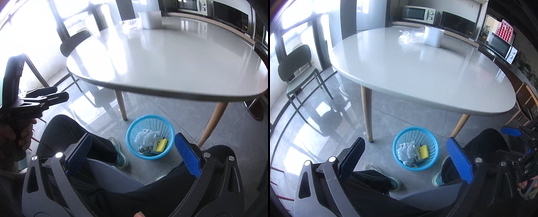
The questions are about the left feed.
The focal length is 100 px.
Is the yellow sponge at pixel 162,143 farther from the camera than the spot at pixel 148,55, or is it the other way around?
the yellow sponge at pixel 162,143
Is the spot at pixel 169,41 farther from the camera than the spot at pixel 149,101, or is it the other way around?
the spot at pixel 149,101
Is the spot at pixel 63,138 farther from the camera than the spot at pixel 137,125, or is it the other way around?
the spot at pixel 137,125
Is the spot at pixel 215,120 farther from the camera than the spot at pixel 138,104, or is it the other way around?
the spot at pixel 138,104
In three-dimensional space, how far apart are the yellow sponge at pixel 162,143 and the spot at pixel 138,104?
491 mm
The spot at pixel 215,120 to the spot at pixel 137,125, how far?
440 mm
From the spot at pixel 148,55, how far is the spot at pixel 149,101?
883 mm
